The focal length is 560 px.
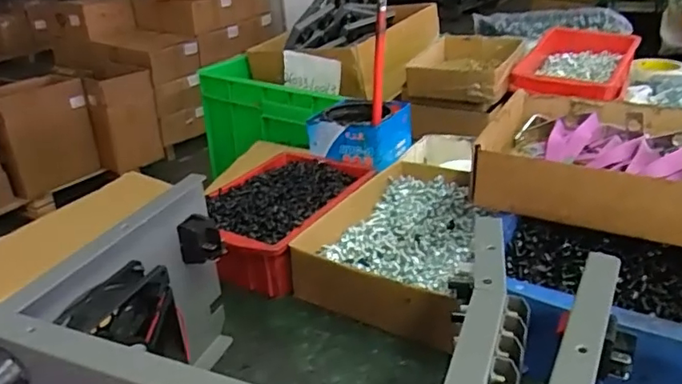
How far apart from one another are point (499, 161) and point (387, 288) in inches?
5.42

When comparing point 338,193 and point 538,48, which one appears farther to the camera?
point 538,48

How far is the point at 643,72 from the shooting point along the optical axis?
115.8 centimetres

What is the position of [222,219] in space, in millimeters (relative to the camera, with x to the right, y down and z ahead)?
(-112, 26, 535)

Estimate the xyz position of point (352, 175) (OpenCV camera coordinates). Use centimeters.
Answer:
(1.3, -1.9, 63.9)

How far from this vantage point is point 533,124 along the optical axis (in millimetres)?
583

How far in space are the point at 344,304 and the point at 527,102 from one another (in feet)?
0.978

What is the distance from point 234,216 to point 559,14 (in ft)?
2.864

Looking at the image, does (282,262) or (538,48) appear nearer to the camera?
(282,262)

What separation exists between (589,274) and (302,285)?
0.285 metres

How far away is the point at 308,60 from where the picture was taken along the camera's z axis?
1.200m

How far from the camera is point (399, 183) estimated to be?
630 mm

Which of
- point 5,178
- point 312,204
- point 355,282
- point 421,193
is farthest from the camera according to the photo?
point 5,178

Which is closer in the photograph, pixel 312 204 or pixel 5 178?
pixel 312 204

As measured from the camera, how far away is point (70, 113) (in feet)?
7.946

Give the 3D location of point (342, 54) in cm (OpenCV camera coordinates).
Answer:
(0.2, -27.7, 113.5)

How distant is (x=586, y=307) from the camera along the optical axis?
0.252 metres

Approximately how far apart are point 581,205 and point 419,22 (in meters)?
1.017

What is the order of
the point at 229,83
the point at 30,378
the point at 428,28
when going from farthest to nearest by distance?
the point at 428,28
the point at 229,83
the point at 30,378

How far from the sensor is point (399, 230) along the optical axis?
569 mm

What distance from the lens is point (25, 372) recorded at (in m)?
0.258

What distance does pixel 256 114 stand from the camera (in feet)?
3.700

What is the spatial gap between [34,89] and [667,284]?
8.117 feet
